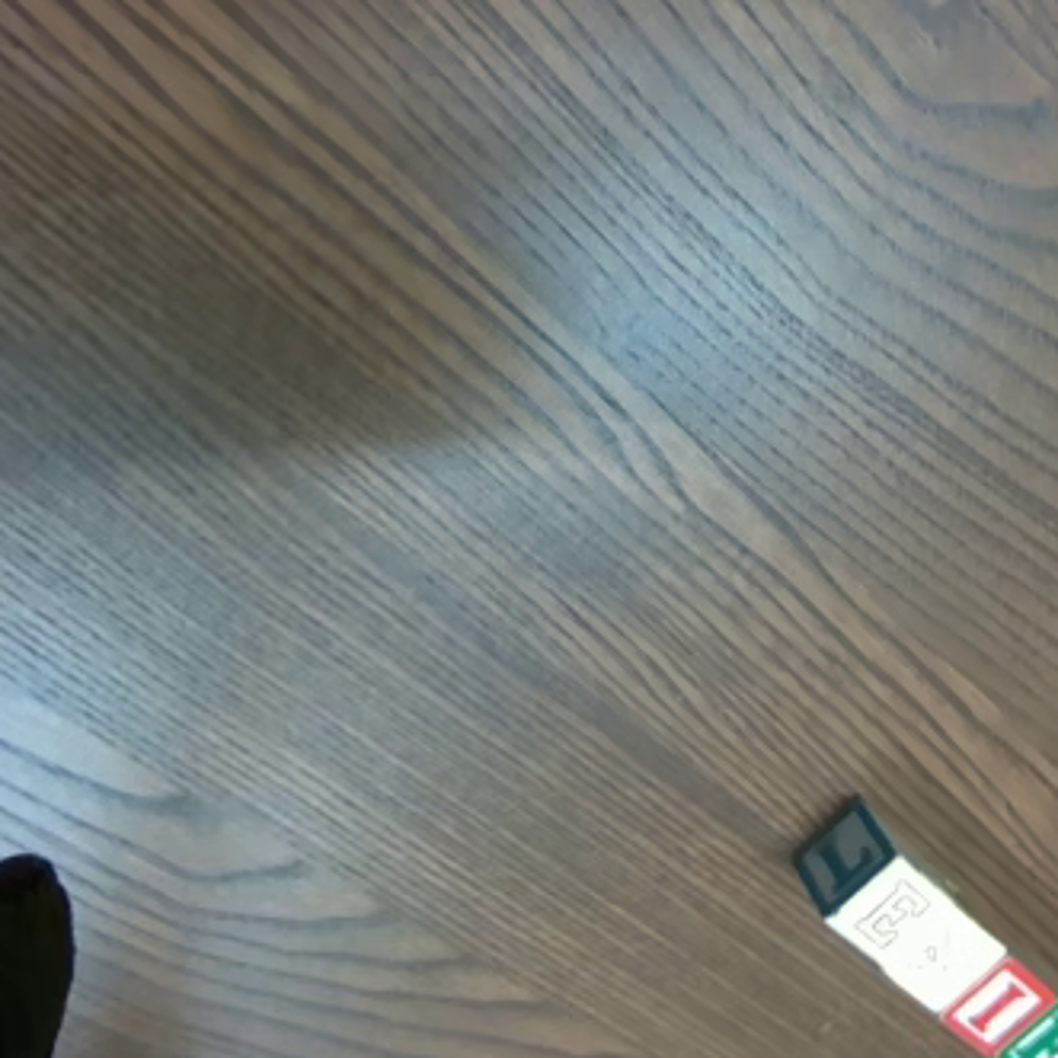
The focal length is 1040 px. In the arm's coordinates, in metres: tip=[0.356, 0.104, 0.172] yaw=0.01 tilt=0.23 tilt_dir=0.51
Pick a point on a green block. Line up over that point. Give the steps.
Green block: at (1046, 1050)
Spot straight below the gripper: (453, 447)
Gap right in the picture: about 0.185 m
Gap up in the picture: about -0.203 m
Picture right, in the arm's axes = (cos(yaw), sin(yaw)) = (cos(0.01), sin(0.01)) = (1.000, 0.010)
Picture up, in the arm's axes = (-sin(yaw), cos(yaw)) = (-0.010, 1.000)
Move = gap right * picture right + gap up * picture up = 0.185 * (1.000, 0.010) + (-0.203) * (-0.010, 1.000) = (0.187, -0.201) m
New position = tip + move = (0.356, 0.104) + (0.187, -0.201) = (0.543, -0.097) m
Distance to move = sqrt(0.187^2 + (-0.201)^2) = 0.275 m
Lined up already (within 0.02 m)? 0.275 >= 0.02, so no
